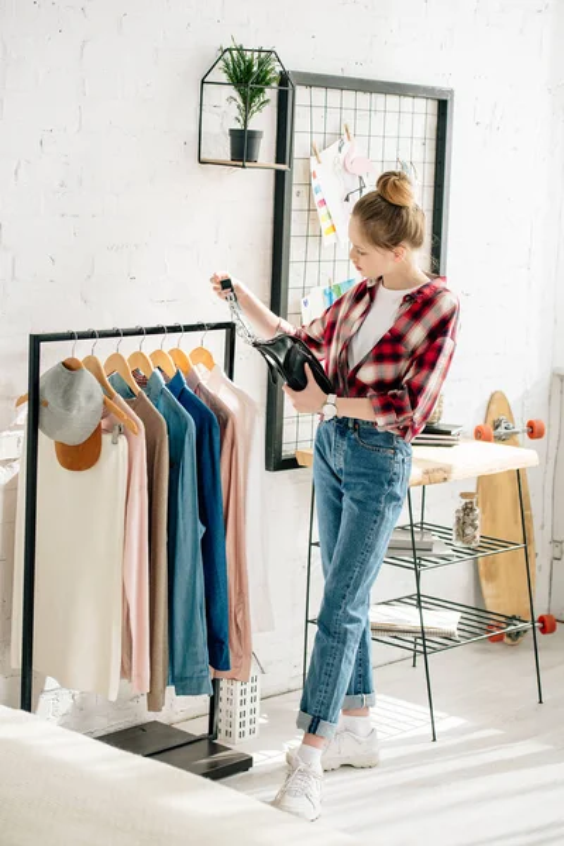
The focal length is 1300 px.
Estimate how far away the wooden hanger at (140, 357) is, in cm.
315.4
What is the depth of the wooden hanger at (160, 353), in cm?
318.9
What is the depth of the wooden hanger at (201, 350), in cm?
331.8
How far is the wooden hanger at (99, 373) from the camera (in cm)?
294.7
